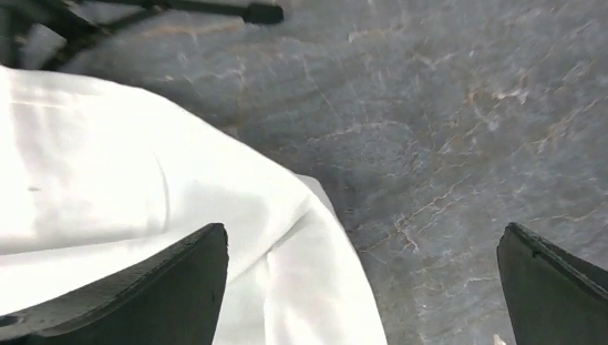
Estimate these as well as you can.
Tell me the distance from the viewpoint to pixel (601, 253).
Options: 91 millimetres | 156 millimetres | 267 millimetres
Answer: 267 millimetres
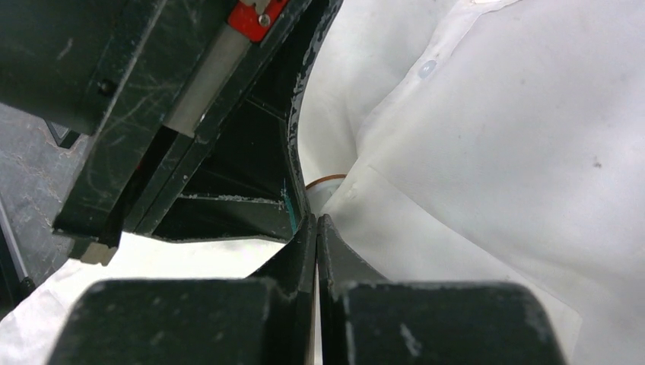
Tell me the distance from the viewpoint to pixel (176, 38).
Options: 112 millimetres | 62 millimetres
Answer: 62 millimetres
